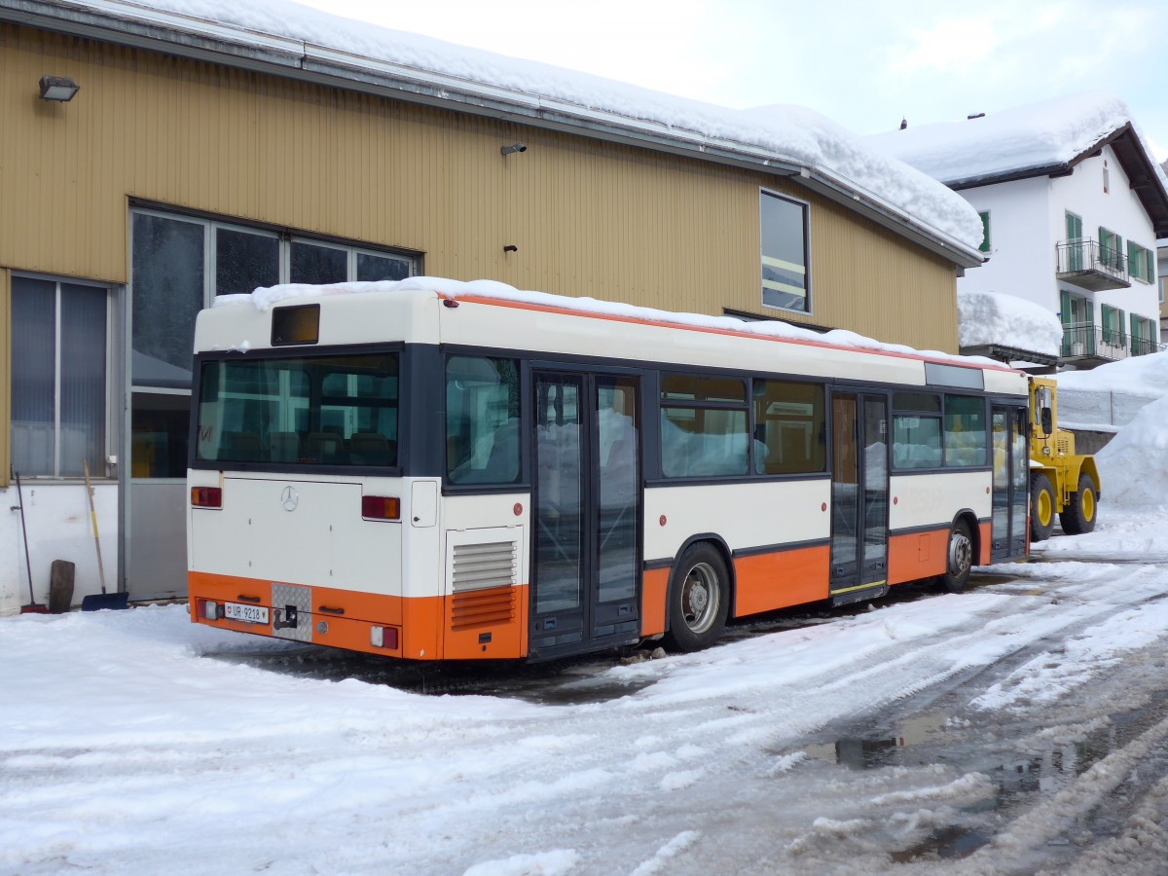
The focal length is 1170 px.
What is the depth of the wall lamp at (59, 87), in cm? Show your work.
Opposite edges: (38, 84), (80, 88)
Actual span ≈ 37.7 cm
Apparent span = sqrt((80 - 38)^2 + (88 - 84)^2) = 42 px
Depth = focal length * actual span / apparent span = 1170 * 37.7 / 42 = 1050.2 cm
